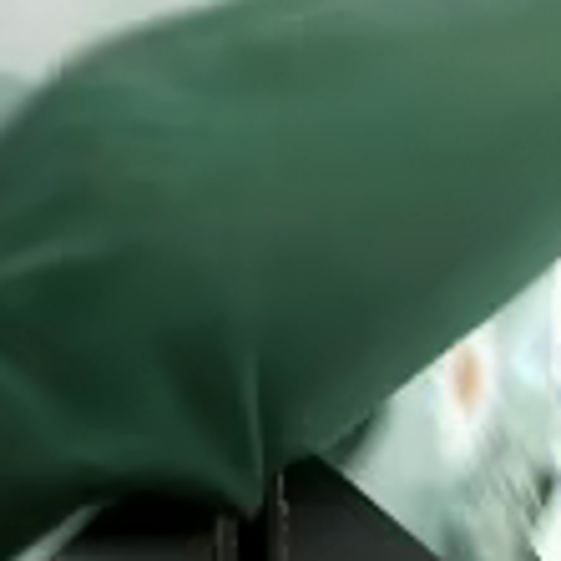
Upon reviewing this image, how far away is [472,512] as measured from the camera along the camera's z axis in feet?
2.622

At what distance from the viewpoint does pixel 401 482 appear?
71.2cm

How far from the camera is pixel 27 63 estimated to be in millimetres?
444

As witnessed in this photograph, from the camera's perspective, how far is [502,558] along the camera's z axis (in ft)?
2.562

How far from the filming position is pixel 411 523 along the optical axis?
2.386 feet

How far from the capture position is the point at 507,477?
846 mm

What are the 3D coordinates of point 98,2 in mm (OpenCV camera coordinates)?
(-71, -109, 476)

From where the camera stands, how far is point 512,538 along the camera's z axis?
793 millimetres

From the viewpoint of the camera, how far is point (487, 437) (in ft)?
2.705

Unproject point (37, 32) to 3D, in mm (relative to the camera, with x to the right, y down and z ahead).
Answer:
(-90, -92, 448)

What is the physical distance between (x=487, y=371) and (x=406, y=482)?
0.135m

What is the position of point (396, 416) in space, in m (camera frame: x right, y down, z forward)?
(0.067, 0.079, 0.707)

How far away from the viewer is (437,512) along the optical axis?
757mm
